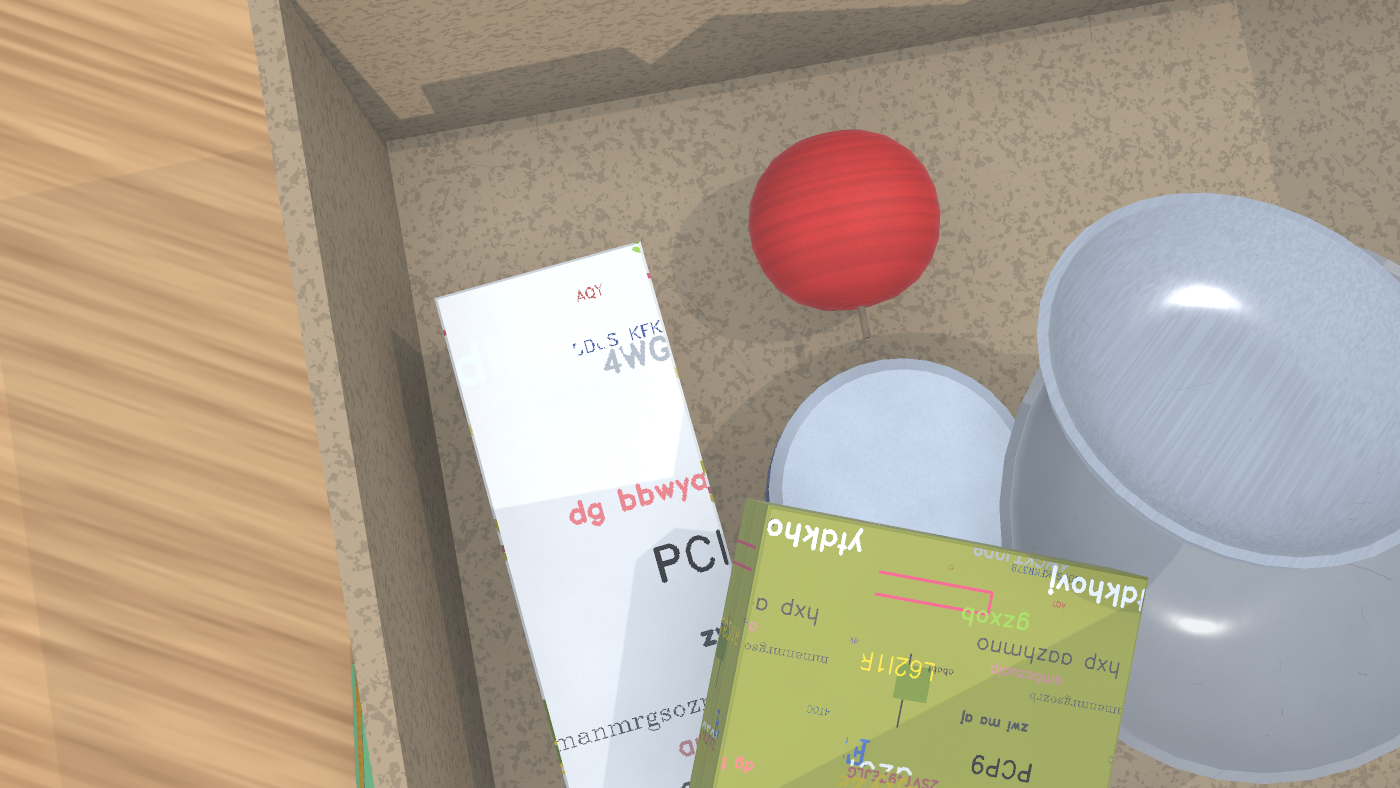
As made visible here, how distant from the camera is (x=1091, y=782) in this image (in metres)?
0.49

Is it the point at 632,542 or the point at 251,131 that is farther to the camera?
the point at 251,131

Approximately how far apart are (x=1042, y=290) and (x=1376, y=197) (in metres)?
0.12

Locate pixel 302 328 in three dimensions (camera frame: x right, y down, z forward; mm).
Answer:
(-97, -16, 456)

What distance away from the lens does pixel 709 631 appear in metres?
0.52

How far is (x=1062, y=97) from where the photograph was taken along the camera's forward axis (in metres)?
0.63

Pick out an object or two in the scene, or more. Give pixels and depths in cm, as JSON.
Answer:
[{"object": "box", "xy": [597, 509], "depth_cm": 52.6}]

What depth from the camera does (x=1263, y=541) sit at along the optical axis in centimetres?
47.4

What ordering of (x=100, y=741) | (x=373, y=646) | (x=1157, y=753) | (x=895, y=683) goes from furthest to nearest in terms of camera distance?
(x=100, y=741) → (x=1157, y=753) → (x=895, y=683) → (x=373, y=646)

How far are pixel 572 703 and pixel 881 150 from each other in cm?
19.5

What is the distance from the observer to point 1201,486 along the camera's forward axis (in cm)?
48.7

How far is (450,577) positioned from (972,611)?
0.605 feet

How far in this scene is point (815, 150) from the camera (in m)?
0.58

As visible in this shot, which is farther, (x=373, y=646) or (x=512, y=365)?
(x=512, y=365)

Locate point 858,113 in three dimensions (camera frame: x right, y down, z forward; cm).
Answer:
(5.4, -9.5, 63.3)

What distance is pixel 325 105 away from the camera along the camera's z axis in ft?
1.68

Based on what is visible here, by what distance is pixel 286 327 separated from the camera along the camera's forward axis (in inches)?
24.72

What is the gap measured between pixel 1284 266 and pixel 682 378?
20.1cm
